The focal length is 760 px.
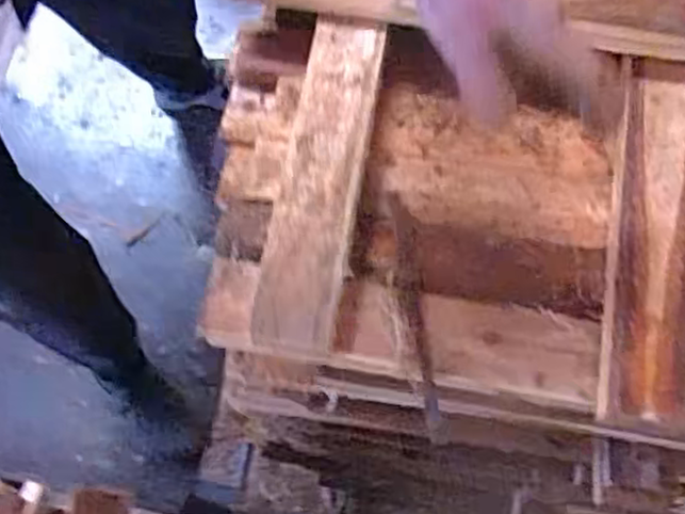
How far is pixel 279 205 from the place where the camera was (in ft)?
2.02

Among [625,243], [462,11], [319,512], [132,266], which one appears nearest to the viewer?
[462,11]

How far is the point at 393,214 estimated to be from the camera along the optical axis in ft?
2.12

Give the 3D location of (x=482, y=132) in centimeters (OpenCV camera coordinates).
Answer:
(12.4, -11.0, 67.2)

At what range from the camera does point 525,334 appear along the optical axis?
60.7 centimetres

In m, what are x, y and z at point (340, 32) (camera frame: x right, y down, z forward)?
(-0.002, -0.200, 0.673)

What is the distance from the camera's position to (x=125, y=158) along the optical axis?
4.098 feet

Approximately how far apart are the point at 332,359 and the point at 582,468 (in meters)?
0.30

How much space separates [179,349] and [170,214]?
0.738ft

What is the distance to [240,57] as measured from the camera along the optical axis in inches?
27.67

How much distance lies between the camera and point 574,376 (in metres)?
0.59

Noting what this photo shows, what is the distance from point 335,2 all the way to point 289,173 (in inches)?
6.79

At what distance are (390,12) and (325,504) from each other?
1269mm

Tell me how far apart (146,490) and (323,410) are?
43.3 centimetres

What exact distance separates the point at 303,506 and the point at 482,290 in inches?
47.05

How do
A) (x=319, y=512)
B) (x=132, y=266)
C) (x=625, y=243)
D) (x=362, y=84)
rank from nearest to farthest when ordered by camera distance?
(x=625, y=243)
(x=362, y=84)
(x=132, y=266)
(x=319, y=512)

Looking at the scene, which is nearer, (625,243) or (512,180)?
(625,243)

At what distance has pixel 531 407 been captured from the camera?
25.18 inches

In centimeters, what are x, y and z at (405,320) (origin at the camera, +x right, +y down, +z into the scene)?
(5.0, 5.1, 60.5)

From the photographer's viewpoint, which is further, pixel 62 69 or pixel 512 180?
pixel 62 69

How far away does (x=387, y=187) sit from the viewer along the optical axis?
660mm

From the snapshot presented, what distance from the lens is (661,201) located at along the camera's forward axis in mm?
605
